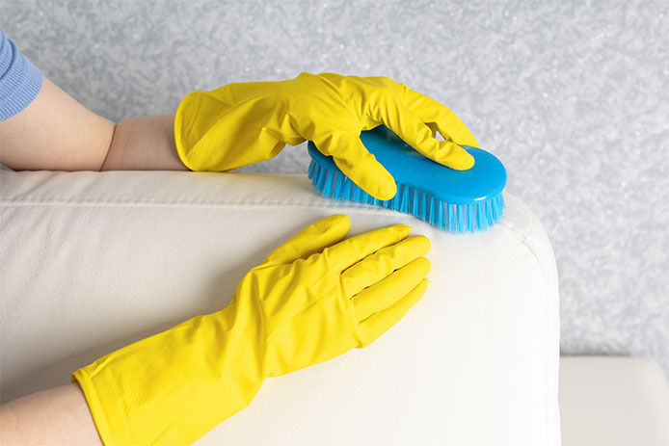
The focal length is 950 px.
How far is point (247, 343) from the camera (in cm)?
66.3
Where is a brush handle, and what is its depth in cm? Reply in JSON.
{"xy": [428, 170], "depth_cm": 71.3}
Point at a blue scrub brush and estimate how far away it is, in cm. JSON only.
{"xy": [422, 184], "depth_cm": 70.7}
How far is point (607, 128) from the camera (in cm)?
97.3
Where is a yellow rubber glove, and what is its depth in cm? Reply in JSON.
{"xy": [319, 122], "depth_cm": 72.6}
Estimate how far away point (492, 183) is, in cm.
70.2
